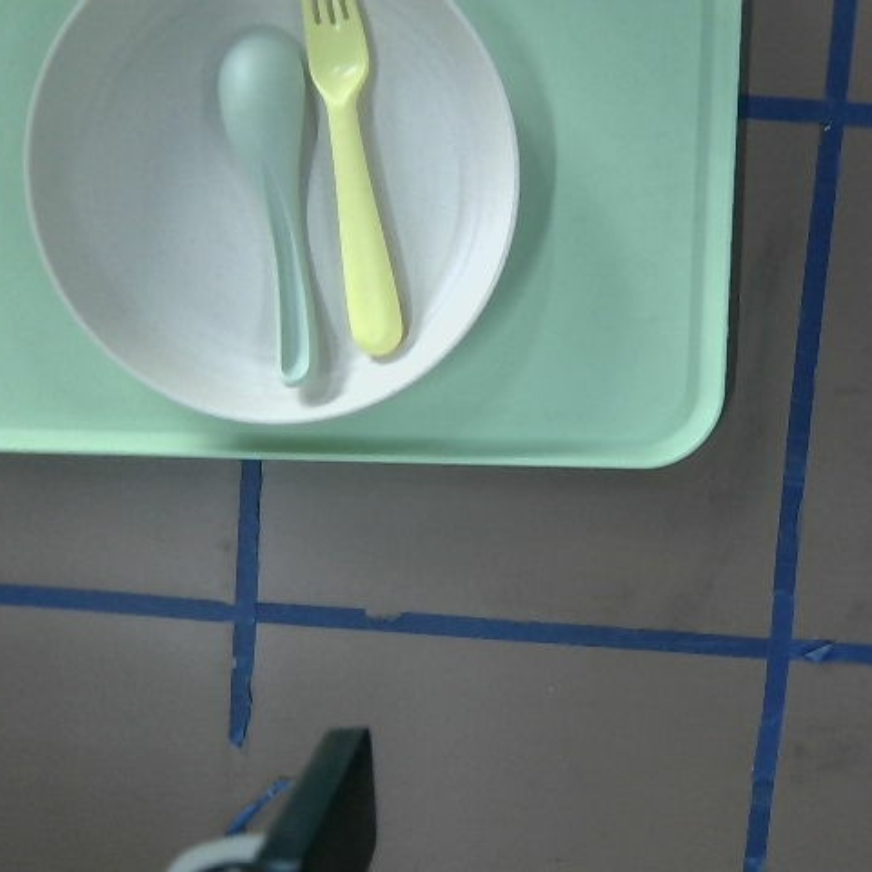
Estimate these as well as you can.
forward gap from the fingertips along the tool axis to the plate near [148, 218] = 8 inches
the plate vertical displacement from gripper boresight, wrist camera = 5 inches up
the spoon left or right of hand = left
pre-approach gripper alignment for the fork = 4 inches left / 8 inches up
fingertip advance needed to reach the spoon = 8 inches
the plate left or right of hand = left
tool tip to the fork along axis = 8 inches
